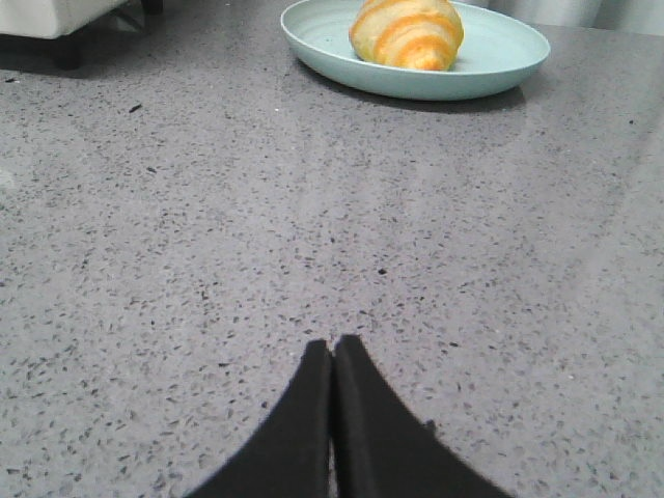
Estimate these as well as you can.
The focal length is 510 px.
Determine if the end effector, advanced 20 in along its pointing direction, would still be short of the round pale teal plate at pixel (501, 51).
No
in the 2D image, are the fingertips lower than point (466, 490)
No
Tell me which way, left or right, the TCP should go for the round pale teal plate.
Right
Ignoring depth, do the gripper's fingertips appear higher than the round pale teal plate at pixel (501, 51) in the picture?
No
